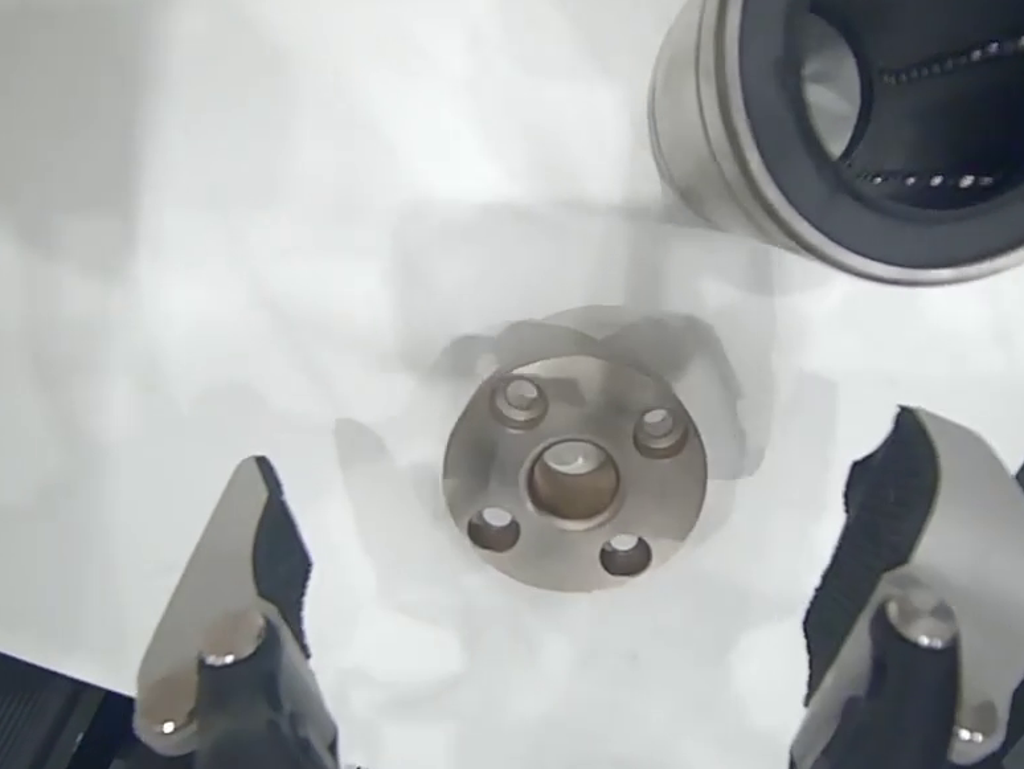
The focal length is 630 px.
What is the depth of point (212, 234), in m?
0.139
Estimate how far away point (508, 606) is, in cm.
17.5
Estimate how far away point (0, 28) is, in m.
0.123
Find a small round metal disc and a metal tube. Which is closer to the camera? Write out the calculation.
Small round metal disc: at (577, 482), depth ≈ 12.9 cm
Metal tube: at (926, 21), depth ≈ 9.2 cm
Depths: 9.2 < 12.9
Closer: metal tube
